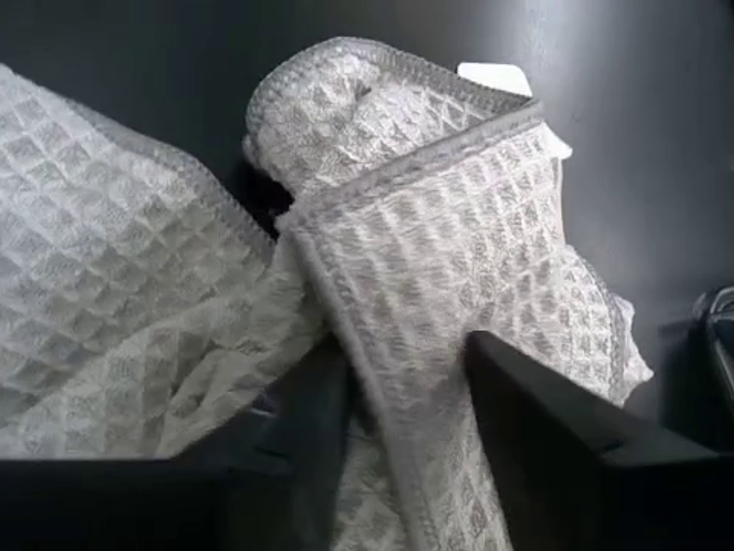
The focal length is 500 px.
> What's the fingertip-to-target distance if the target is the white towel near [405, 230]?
2.9 cm.
